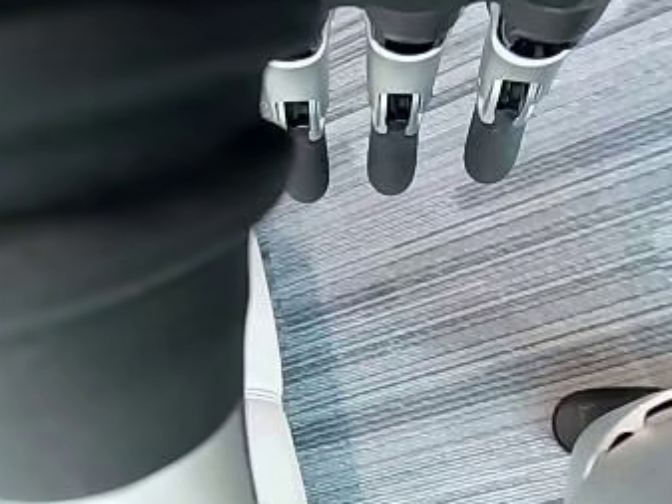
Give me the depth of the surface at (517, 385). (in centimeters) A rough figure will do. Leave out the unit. 58
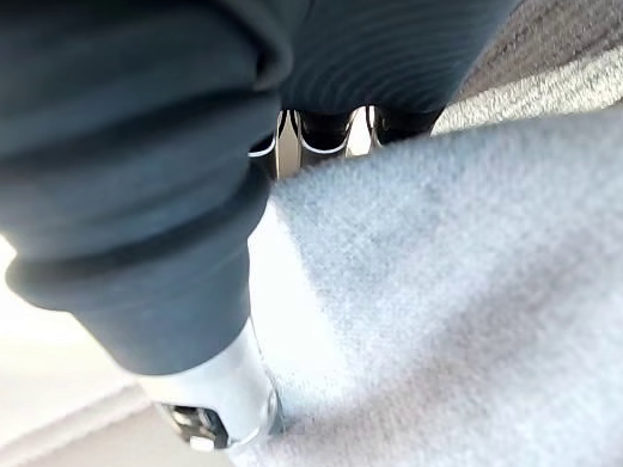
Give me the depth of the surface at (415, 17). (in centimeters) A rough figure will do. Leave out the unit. 7
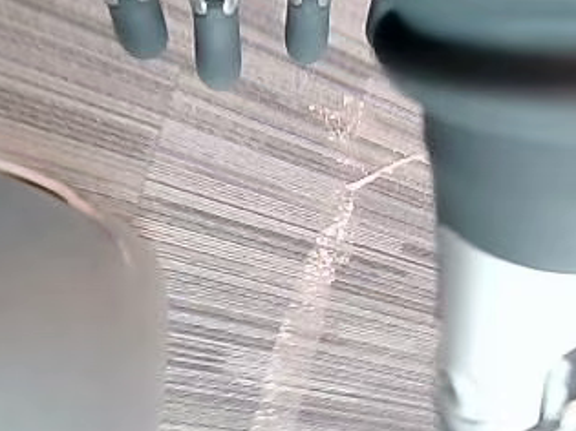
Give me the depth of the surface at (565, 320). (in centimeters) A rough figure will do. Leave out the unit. 8
